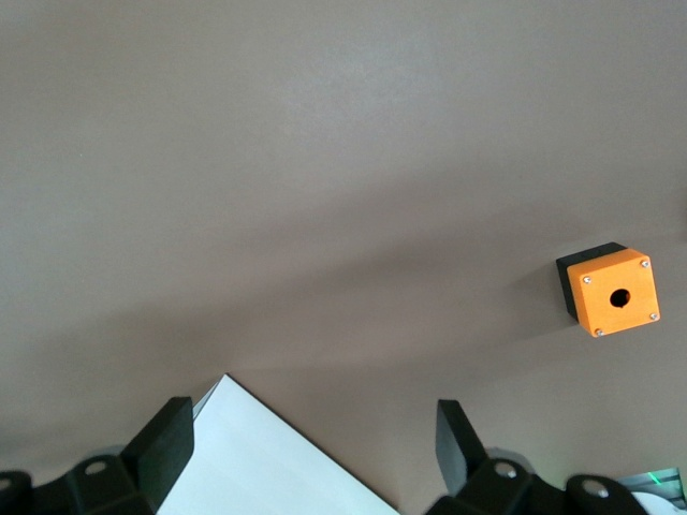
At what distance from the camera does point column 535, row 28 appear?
42.6 cm

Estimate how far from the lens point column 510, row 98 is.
44.8 cm

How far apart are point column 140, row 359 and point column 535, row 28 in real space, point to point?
63.4 cm

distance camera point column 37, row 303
56.2 cm

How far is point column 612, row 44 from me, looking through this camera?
42.6 cm

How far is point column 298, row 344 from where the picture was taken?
55.4 cm

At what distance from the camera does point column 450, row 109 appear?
45.5 cm

